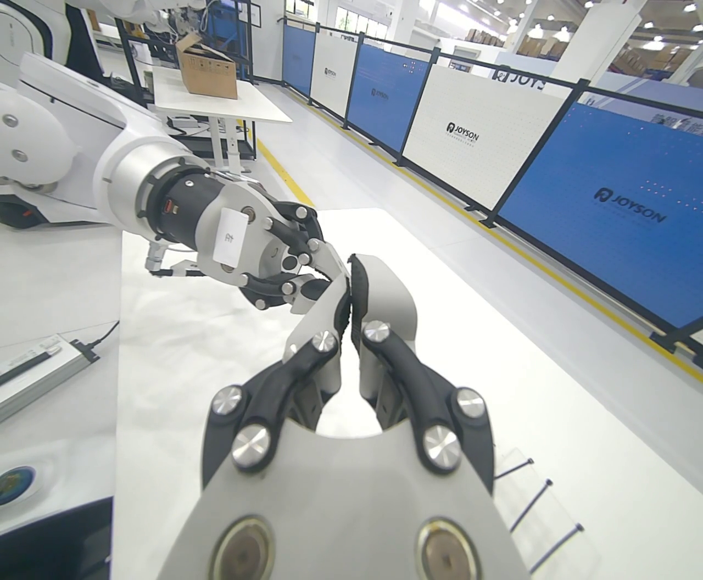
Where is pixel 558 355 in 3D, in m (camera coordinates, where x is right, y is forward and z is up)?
(1.101, 1.325, -0.416)

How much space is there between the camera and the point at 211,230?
16.8 cm

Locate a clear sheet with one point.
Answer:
[560, 511]

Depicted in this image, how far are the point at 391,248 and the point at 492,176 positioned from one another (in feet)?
7.255

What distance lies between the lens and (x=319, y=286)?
0.173 metres

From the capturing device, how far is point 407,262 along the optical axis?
1.825 feet

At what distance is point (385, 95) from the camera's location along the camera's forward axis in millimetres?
3001

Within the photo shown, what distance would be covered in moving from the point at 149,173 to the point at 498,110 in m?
2.716

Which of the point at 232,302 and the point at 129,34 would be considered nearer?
the point at 232,302

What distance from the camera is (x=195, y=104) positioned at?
1.162 m

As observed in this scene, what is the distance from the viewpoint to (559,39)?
266.3 centimetres

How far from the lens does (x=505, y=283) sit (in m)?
1.694

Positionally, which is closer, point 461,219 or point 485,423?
point 485,423

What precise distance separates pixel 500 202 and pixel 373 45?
2545 mm

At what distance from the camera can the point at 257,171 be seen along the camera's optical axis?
6.909 ft

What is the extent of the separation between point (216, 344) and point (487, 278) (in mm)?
1777

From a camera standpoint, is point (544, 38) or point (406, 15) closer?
point (544, 38)

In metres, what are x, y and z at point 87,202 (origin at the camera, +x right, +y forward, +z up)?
(-0.194, 0.177, 0.055)
